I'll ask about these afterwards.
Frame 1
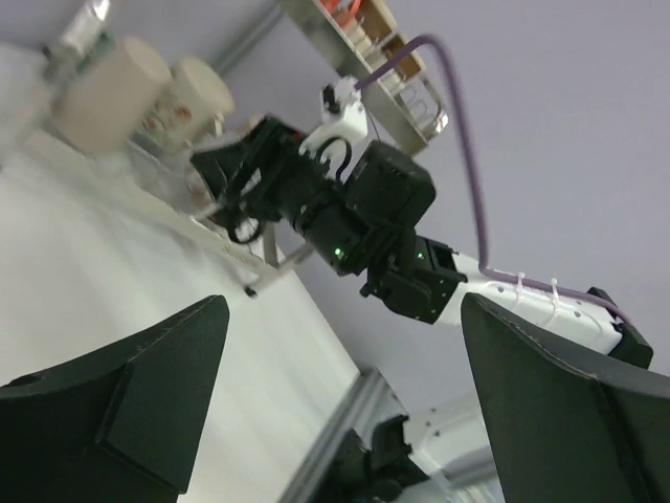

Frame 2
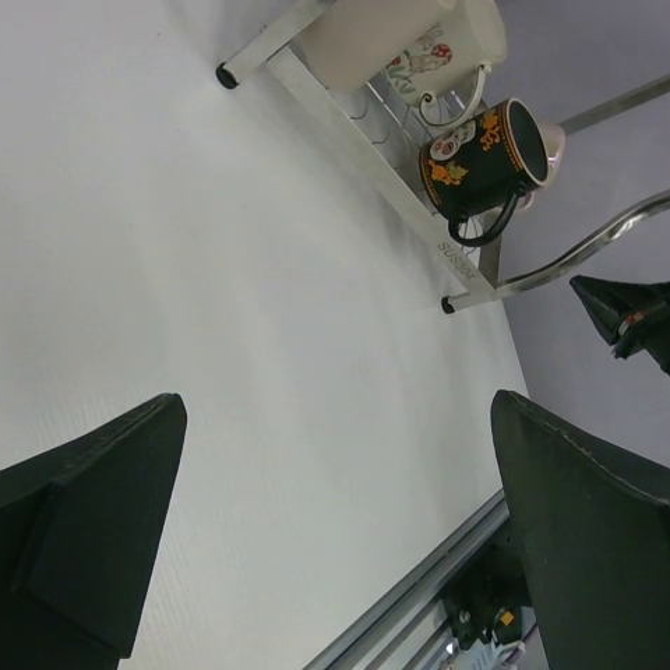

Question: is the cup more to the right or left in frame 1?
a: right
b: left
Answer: b

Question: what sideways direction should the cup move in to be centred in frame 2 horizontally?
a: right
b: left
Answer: b

